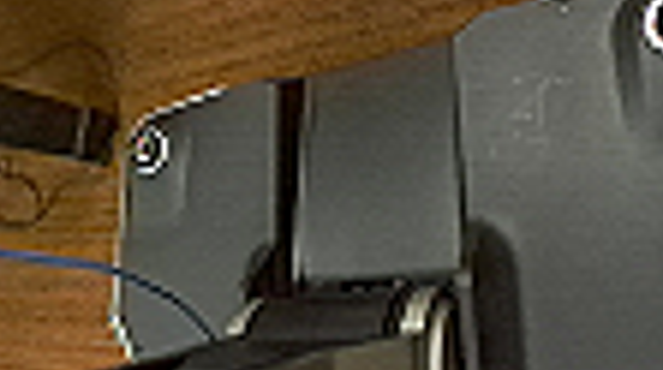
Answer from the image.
From the viewpoint of this photo, the surface at column 331, row 223 is 54 cm away.
Between the surface at column 403, row 295 and the surface at column 367, row 8, the one lying at greater depth is the surface at column 367, row 8.
Seen from the camera, the surface at column 367, row 170 lies at a depth of 54 cm.
Straight-line distance, the surface at column 367, row 170 to the surface at column 289, row 146: 9 cm.
Relative to the camera, the surface at column 212, row 152 sits at a depth of 60 cm.
The depth of the surface at column 606, row 229 is 39 cm.
